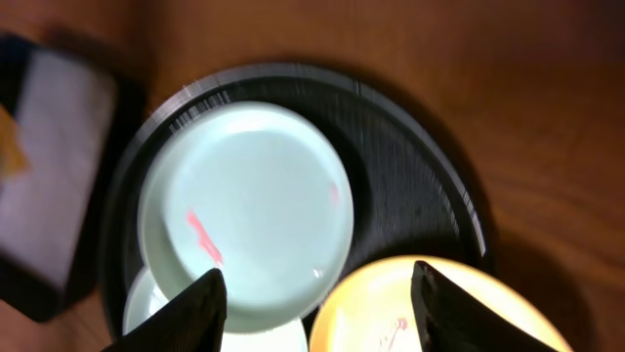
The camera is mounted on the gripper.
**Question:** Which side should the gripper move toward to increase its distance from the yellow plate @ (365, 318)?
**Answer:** Left

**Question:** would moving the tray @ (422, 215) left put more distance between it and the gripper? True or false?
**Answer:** False

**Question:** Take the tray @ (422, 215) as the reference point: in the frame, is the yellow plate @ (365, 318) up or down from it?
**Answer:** Down

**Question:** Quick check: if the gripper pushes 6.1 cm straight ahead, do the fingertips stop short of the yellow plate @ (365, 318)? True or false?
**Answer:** True

